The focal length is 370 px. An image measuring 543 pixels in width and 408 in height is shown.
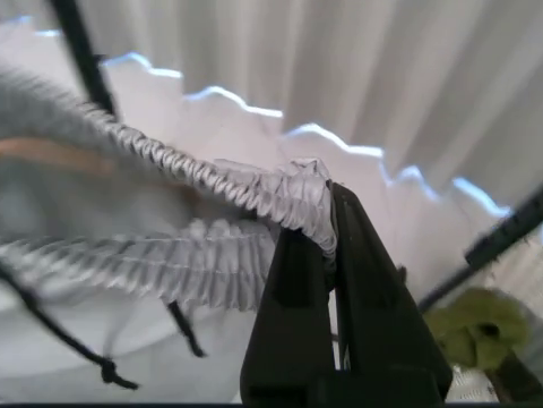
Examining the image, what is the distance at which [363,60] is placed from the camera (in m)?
1.079

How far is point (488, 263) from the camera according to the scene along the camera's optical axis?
57.8 cm

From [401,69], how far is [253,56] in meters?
0.497

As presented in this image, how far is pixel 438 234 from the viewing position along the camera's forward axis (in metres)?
1.175

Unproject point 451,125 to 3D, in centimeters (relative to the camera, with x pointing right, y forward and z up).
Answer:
(55.2, 108.7, 24.2)

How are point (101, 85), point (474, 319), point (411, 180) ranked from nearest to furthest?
point (474, 319) → point (101, 85) → point (411, 180)

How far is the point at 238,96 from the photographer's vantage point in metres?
1.425

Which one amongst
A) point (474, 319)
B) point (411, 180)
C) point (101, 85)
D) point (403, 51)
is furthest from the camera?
point (411, 180)

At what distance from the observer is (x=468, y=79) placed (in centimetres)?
96.5

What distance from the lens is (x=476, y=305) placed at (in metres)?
0.532

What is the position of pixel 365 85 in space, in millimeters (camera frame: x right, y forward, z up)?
(297, 1134, 373)

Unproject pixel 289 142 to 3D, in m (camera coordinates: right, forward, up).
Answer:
(0.065, 1.346, 0.229)

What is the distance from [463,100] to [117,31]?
125.1cm

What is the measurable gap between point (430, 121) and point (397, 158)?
0.580 ft

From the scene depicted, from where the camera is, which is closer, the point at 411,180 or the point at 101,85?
the point at 101,85

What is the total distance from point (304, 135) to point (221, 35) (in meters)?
0.449

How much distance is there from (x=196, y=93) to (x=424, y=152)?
0.875m

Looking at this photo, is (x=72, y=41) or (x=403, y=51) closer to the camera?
(x=72, y=41)

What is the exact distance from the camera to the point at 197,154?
1272mm

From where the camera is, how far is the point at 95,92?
0.640 m

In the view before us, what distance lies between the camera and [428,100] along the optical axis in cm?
103.7

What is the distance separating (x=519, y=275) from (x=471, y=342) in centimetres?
29.1
